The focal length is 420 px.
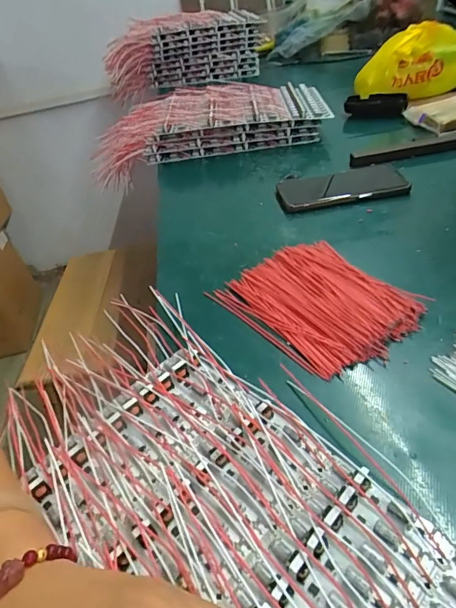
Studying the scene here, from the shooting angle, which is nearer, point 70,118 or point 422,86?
point 422,86

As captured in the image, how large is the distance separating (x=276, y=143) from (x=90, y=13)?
834mm

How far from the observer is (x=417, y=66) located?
2.277ft

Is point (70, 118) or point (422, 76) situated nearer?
point (422, 76)

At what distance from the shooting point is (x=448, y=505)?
0.25 m

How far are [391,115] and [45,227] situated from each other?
1261 mm

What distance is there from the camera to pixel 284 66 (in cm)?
102.5

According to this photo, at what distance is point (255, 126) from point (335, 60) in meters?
0.47

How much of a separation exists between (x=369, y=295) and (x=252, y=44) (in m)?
0.94

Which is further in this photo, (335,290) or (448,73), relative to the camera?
(448,73)

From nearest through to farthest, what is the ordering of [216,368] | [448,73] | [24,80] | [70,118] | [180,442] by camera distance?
[180,442] < [216,368] < [448,73] < [70,118] < [24,80]

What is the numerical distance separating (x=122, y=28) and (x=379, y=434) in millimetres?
1145

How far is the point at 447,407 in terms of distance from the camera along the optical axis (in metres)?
0.29

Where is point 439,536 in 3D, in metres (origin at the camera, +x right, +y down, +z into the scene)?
(0.116, 0.127, 0.230)

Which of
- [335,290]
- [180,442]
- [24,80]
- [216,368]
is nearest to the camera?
[180,442]

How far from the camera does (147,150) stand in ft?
2.32

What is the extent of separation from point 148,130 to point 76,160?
763mm

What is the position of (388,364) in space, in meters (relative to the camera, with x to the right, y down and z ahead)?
(0.126, 0.048, 0.327)

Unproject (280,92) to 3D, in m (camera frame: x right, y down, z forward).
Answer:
(0.095, -0.377, 0.733)

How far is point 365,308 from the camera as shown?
0.35 meters

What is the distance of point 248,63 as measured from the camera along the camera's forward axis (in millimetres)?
1040

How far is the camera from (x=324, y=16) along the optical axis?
3.107 feet

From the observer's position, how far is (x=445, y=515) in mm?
243
